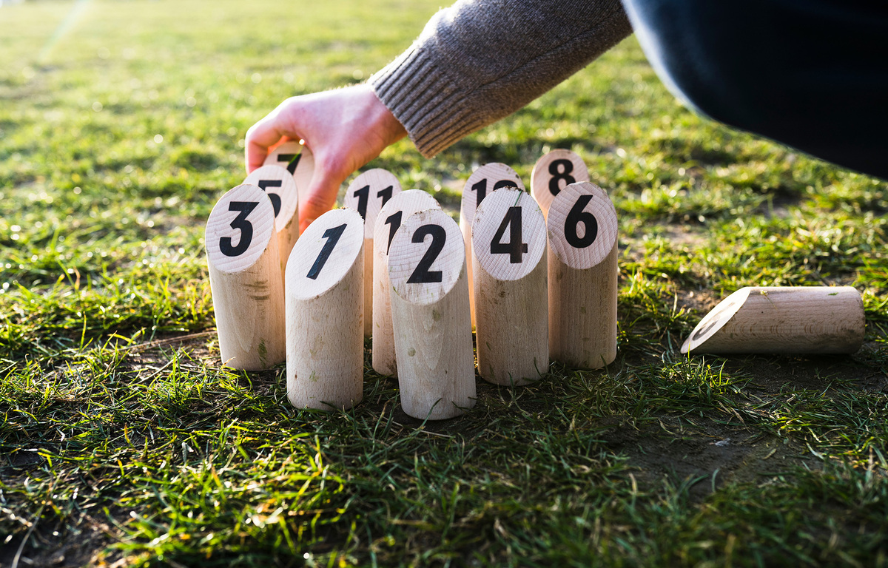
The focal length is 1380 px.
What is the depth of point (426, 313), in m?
1.014
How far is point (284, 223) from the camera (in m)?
1.131
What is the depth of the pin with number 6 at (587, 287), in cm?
107.1
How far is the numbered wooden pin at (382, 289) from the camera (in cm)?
107.6
